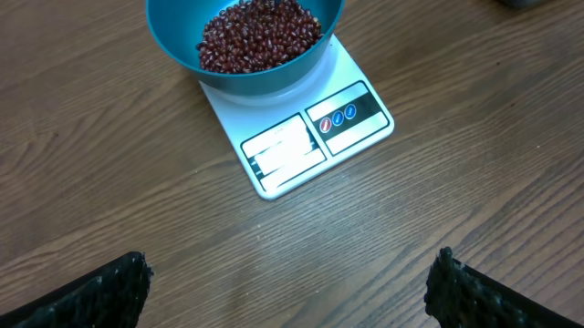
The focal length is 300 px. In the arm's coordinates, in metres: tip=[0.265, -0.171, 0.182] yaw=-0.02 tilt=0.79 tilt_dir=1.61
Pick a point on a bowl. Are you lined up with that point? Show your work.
Bowl: pixel (177, 17)
Spot straight below the gripper: (304, 267)
Offset right in the image ~ -0.116 m
Offset up in the image ~ 0.223 m
Image right, in the arm's axes = (cos(yaw), sin(yaw)) = (cos(-0.02), sin(-0.02)) = (1.000, -0.020)
Image up, in the arm's axes = (-sin(yaw), cos(yaw)) = (0.020, 1.000)
Move = offset right * image right + offset up * image up = -0.116 * (1.000, -0.020) + 0.223 * (0.020, 1.000) = (-0.112, 0.225) m
Goal = tip + move = (0.265, -0.171) + (-0.112, 0.225) = (0.153, 0.054) m
Distance to move = sqrt((-0.112)**2 + 0.225**2) = 0.251 m
Lined up (within 0.02 m)? 0.251 >= 0.02, so no
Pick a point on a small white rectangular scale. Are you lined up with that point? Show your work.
Small white rectangular scale: pixel (298, 128)
Spot straight below the gripper: (304, 267)
Offset right in the image ~ -0.004 m
Offset up in the image ~ 0.131 m
Image right, in the arm's axes = (cos(yaw), sin(yaw)) = (cos(-0.02), sin(-0.02)) = (1.000, -0.020)
Image up, in the arm's axes = (-sin(yaw), cos(yaw)) = (0.020, 1.000)
Move = offset right * image right + offset up * image up = -0.004 * (1.000, -0.020) + 0.131 * (0.020, 1.000) = (-0.001, 0.131) m
Goal = tip + move = (0.265, -0.171) + (-0.001, 0.131) = (0.264, -0.040) m
Distance to move = sqrt((-0.001)**2 + 0.131**2) = 0.131 m
Lined up (within 0.02 m)? 0.131 >= 0.02, so no
